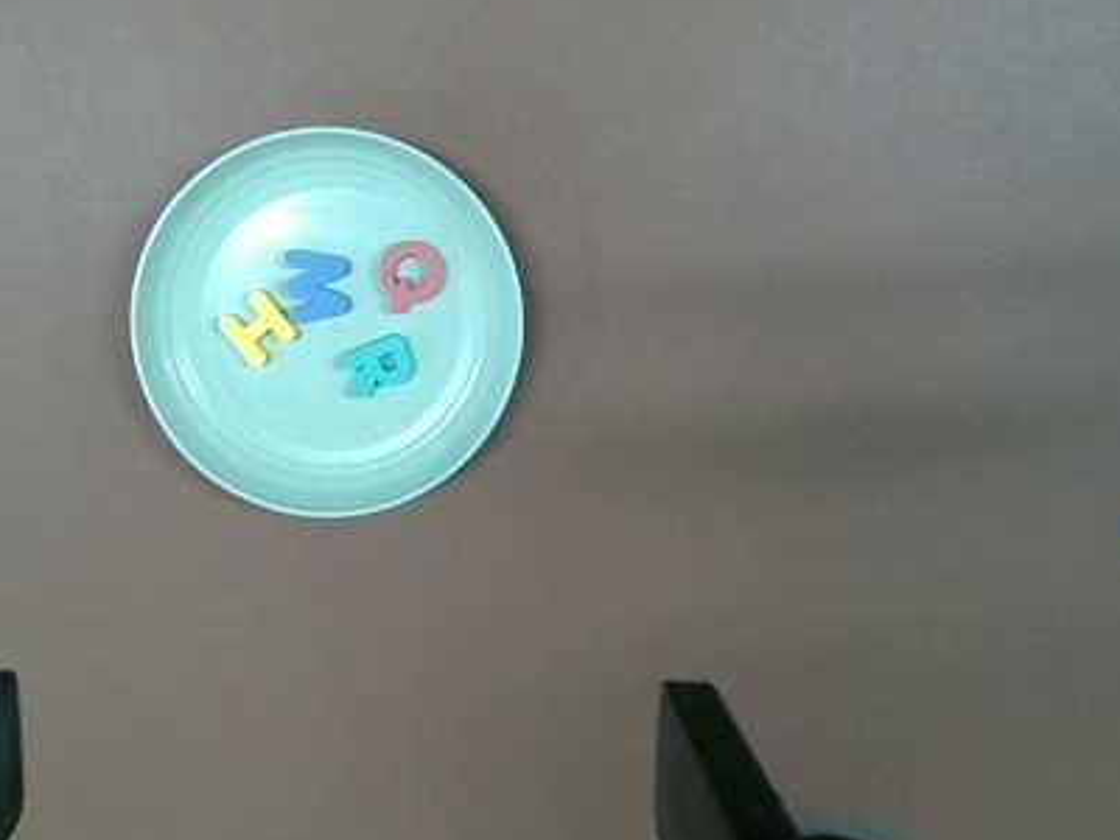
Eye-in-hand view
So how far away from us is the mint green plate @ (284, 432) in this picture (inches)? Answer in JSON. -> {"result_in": 22.6}
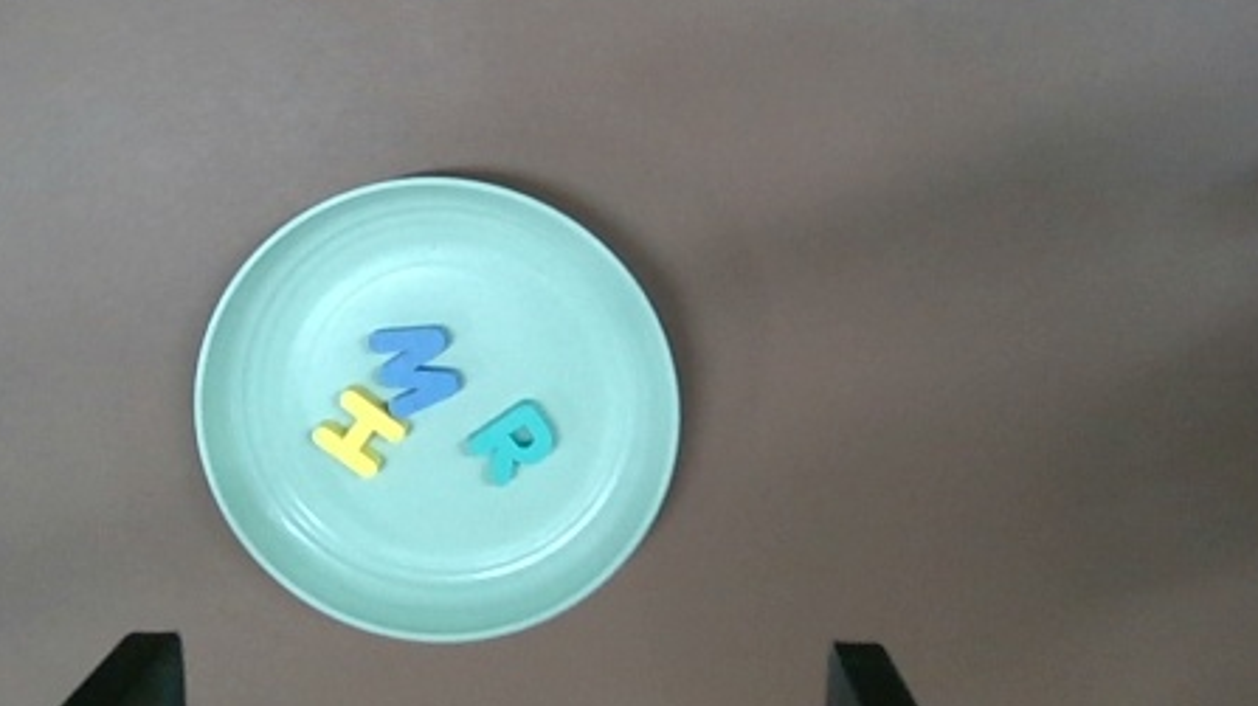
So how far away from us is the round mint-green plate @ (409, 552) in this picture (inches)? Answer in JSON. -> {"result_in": 18.9}
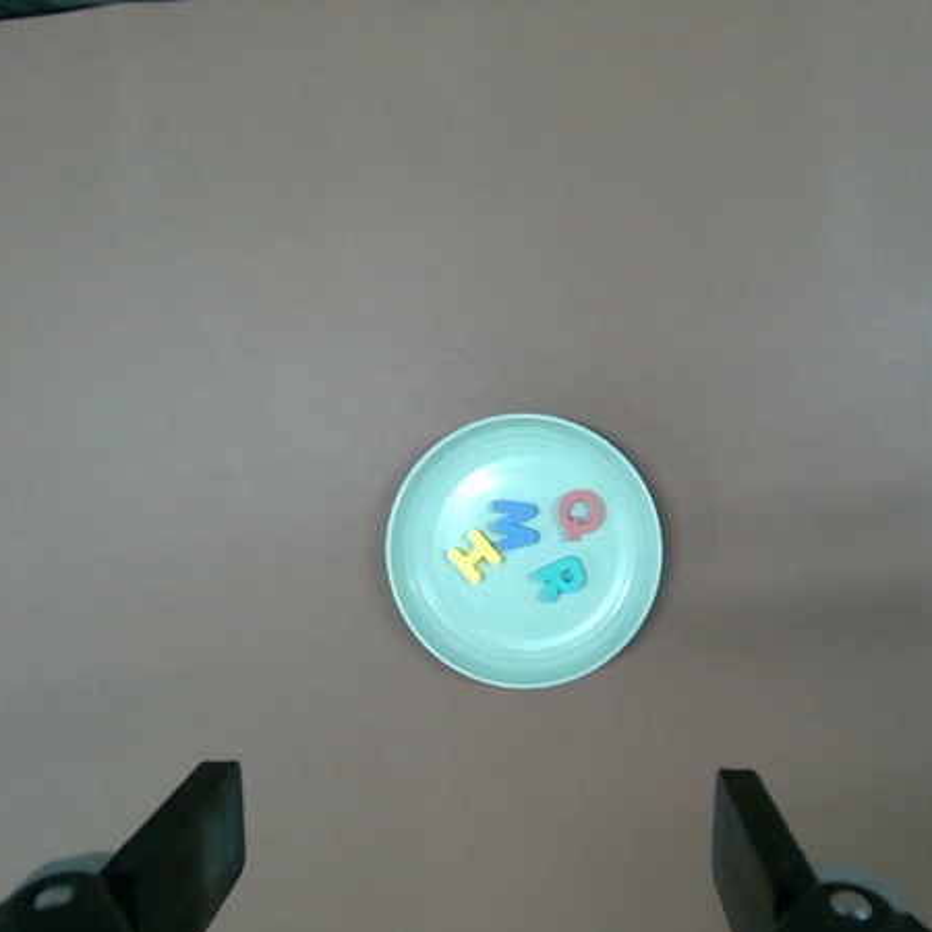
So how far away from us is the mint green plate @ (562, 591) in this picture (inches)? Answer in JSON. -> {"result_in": 23.5}
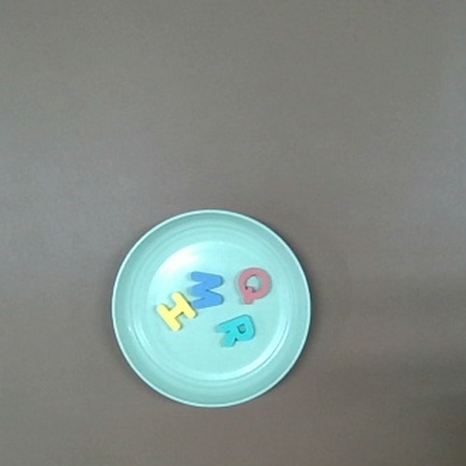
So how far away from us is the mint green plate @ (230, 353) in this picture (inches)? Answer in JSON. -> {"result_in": 22.6}
